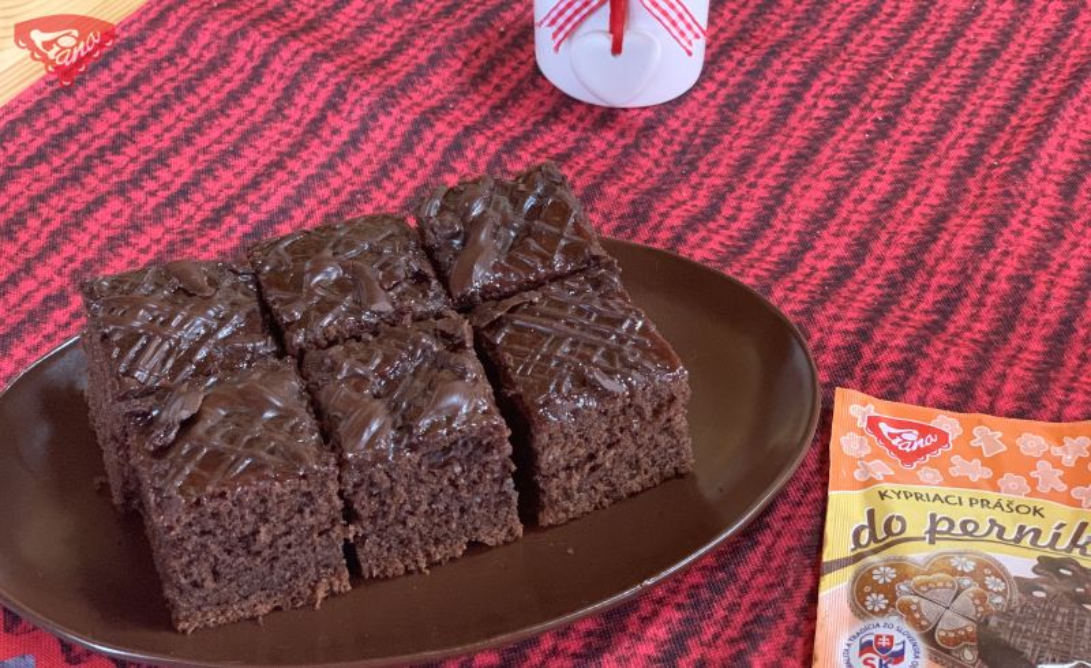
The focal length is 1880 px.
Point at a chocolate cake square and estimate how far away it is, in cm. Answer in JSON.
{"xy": [239, 496], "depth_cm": 46.1}
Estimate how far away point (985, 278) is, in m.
0.605
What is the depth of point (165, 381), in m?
0.488
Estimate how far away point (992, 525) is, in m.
0.512
